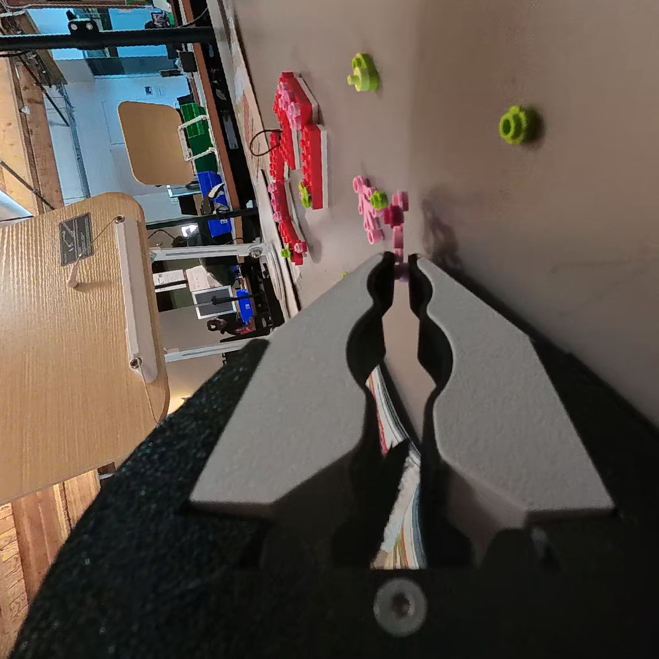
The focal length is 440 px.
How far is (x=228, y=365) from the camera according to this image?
0.09 metres

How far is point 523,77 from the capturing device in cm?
8.2

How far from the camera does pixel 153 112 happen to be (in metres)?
1.93

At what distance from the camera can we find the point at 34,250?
59.5 cm

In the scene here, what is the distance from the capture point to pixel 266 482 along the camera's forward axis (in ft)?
0.23

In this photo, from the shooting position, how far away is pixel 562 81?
0.07m

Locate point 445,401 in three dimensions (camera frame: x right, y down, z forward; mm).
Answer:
(22, 13, 79)

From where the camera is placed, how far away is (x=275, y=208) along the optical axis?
37.3cm

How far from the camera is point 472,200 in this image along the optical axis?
4.41 inches

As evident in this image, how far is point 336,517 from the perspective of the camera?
0.244 ft
